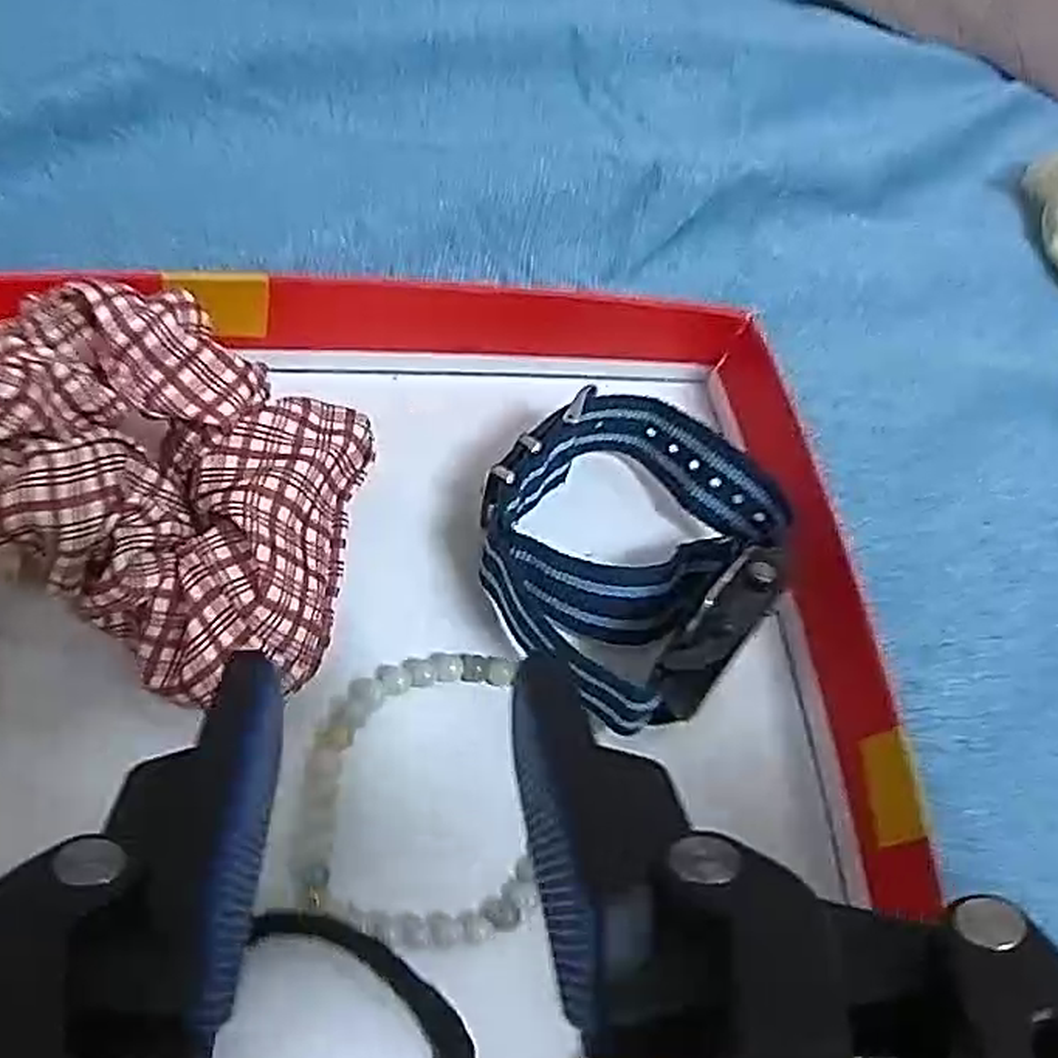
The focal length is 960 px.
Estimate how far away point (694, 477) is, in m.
0.208
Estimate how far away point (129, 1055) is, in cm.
6.7
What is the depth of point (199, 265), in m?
0.248
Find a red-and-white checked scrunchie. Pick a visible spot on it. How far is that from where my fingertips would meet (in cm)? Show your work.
Where the fingertips would meet: at (399, 683), depth ≈ 13.1 cm
Red-and-white checked scrunchie: at (205, 553), depth ≈ 17.1 cm
Forward = object depth - fingertip depth = 17.1 - 13.1 = 4.0 cm
Right of the fingertips ≈ -3.6 cm
Down from the fingertips ≈ -1.3 cm
Straight-line distance = √(forward² + right² + down²) = √(4.0² + (-3.6)² + (-1.3)²) = 5.5 cm
